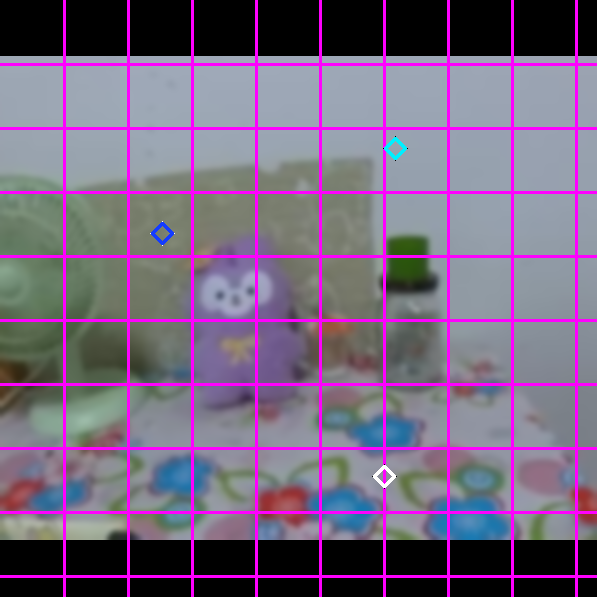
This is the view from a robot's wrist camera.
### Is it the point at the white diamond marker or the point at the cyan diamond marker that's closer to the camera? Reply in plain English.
Of the point at the cyan diamond marker and the point at the white diamond marker, the one nearer the lens is the point at the white diamond marker.

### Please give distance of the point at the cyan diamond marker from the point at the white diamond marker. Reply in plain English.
The 3D distance between the point at the cyan diamond marker and the point at the white diamond marker comes to 45.5 centimetres.

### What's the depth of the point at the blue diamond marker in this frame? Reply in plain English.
The z-distance from the camera to the point at the blue diamond marker is 79.6 centimetres.

